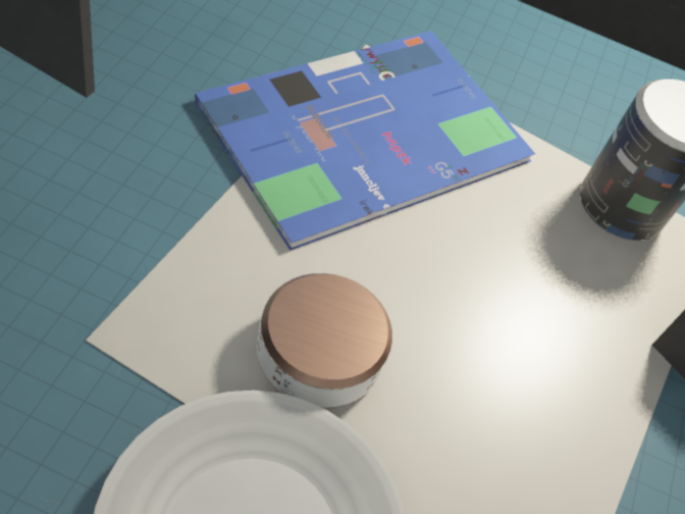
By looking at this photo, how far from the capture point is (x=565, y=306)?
0.642 metres

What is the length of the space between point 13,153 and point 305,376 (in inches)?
10.95

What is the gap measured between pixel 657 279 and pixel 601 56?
0.257m

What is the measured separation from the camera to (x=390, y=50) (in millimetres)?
756

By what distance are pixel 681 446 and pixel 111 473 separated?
374 mm

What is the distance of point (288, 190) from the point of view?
64.4 cm

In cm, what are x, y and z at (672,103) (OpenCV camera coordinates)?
(23.7, -11.0, 62.7)

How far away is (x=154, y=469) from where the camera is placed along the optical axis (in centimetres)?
50.3

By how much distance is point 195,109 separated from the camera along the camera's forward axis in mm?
690

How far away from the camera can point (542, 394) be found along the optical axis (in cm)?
59.5

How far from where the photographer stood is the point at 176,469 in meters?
0.509

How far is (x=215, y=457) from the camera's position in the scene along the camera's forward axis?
520 millimetres

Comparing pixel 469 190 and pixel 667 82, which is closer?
pixel 667 82

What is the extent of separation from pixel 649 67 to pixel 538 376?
0.381 metres

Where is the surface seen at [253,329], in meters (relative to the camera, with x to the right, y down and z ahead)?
(-0.059, 0.048, 0.582)

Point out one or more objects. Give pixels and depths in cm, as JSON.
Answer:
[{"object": "book", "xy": [360, 136], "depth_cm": 69.0}, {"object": "can", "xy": [654, 158], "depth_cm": 62.0}]
